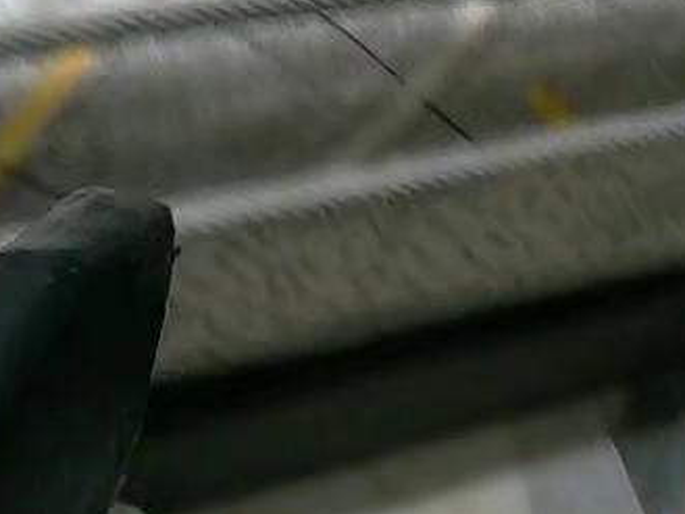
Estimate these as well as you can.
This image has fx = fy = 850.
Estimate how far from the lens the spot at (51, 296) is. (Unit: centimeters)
Approx. 6.9 cm
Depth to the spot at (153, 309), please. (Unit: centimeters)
Approx. 9.6 cm
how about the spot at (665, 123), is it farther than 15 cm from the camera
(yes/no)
Yes
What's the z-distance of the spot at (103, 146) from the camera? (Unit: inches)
Approx. 11.3 in
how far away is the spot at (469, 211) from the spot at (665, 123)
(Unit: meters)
Approx. 0.093 m
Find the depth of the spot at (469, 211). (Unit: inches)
Approx. 14.5 in
